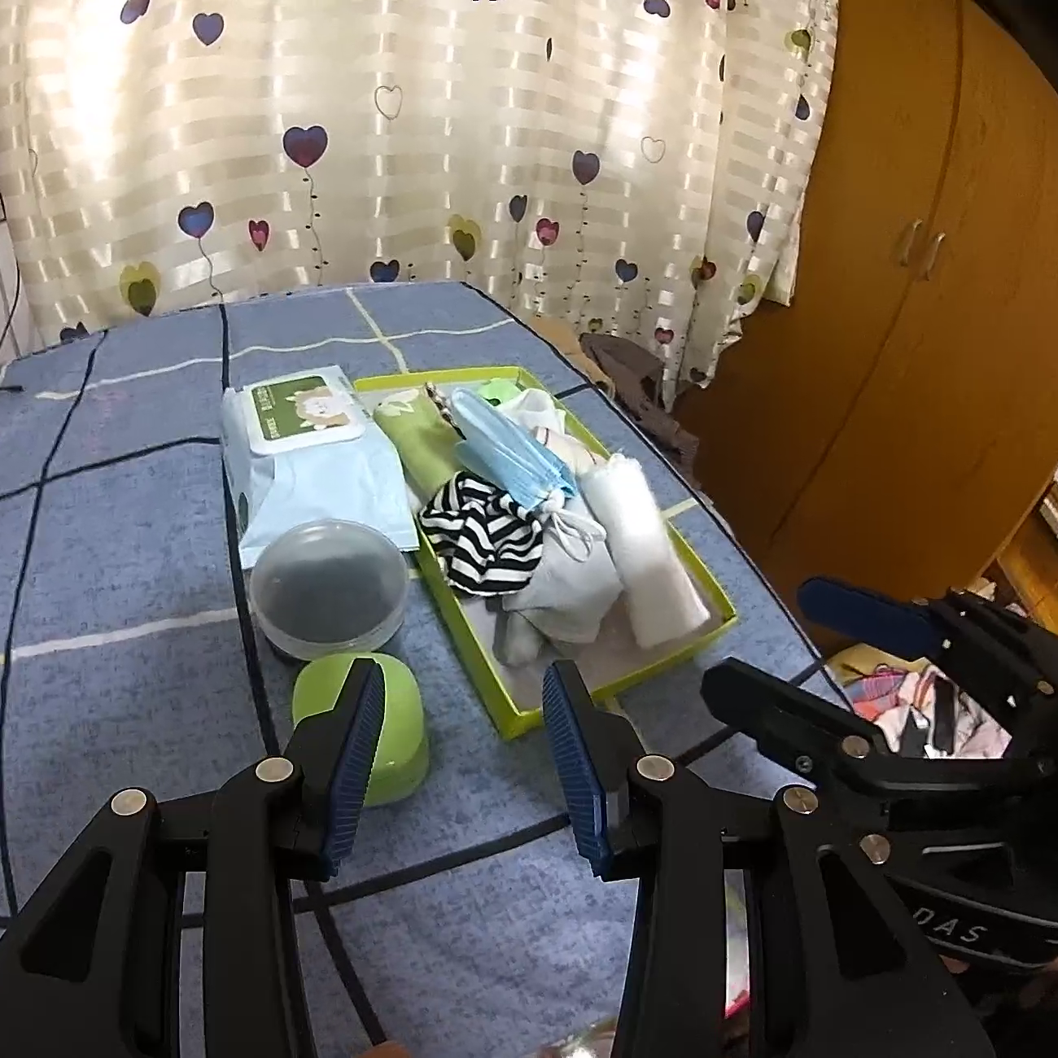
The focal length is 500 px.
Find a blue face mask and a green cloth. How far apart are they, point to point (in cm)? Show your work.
Blue face mask: pixel (516, 452), depth ≈ 25.8 cm
Green cloth: pixel (418, 436), depth ≈ 33.3 cm
Gap across the image ≈ 6.2 cm
Depth gap = 33.3 - 25.8 = 7.5 cm
Straight-line distance = sqrt(gap across the image^2 + depth gap^2) = sqrt(6.2^2 + 7.5^2) = 9.7 cm
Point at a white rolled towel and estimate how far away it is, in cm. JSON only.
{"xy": [650, 554], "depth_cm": 25.0}
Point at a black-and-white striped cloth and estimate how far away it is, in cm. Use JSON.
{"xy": [483, 538], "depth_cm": 24.3}
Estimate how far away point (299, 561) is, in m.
0.22
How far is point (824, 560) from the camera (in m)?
0.85
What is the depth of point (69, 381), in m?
0.40
